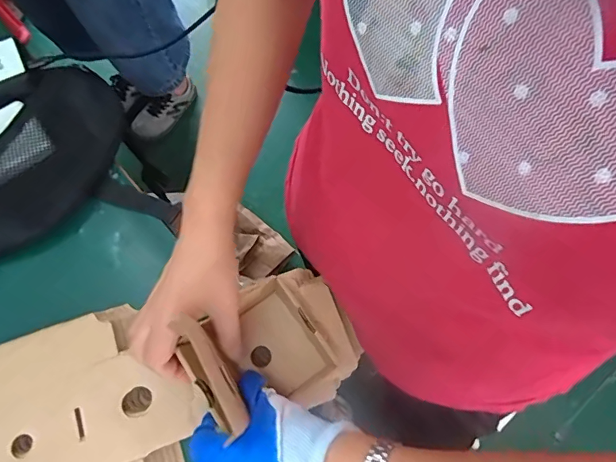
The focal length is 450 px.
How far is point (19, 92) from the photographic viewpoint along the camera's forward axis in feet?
1.771

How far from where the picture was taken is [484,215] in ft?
0.680

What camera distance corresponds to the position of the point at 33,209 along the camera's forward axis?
1.629 feet

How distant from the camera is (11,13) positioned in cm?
146.9

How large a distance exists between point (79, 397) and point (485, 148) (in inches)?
16.81

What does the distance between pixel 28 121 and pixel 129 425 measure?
0.354 meters

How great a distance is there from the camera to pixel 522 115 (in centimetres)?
17.8

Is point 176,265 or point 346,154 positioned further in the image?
point 176,265

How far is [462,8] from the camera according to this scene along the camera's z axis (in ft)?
0.581

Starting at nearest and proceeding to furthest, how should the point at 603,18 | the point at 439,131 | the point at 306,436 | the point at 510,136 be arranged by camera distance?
the point at 603,18
the point at 510,136
the point at 439,131
the point at 306,436

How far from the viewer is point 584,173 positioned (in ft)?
0.538

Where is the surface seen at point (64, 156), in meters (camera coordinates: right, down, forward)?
(-0.287, -0.089, 0.529)

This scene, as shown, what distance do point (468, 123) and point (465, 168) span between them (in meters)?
0.021

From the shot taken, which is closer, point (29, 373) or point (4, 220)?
point (29, 373)

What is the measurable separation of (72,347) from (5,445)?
102mm

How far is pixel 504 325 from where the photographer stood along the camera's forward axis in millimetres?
234

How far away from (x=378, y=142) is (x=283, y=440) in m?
0.219

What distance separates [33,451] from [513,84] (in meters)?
0.491

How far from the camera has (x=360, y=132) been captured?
0.264 meters

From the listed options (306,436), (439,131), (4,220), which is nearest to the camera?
(439,131)

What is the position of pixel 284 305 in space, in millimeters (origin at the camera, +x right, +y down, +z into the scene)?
(-23, 74, 454)

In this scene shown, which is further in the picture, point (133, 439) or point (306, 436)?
point (133, 439)

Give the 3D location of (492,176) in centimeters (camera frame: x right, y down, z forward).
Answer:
(8.0, -2.4, 19.6)
